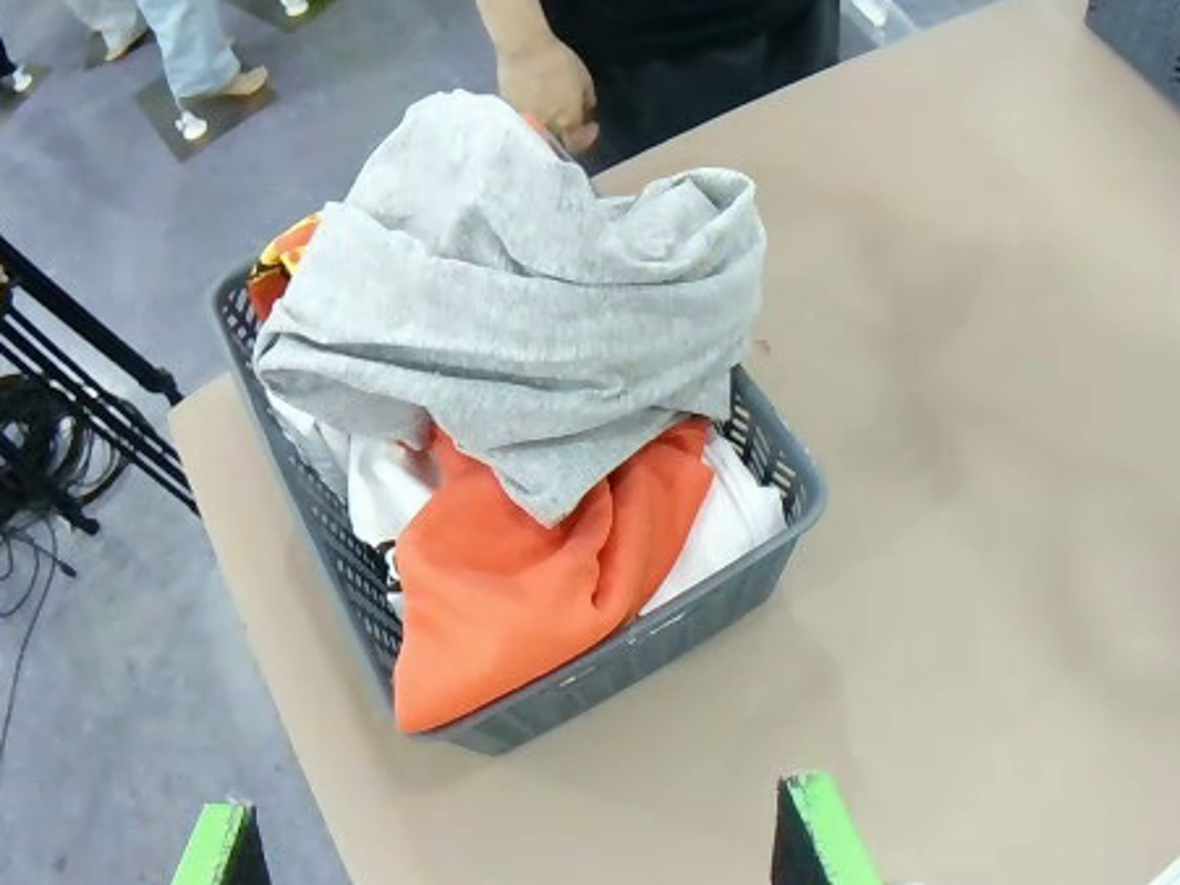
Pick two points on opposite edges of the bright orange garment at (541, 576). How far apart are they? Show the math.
Actual size ≈ 12.3 cm
Edge pixels: (401, 583), (668, 570)
Size in pixels = sqrt((668 - 401)^2 + (583 - 570)^2) = 267 px
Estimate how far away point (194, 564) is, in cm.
161.1
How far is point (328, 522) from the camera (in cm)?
46.9
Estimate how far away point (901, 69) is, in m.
0.662
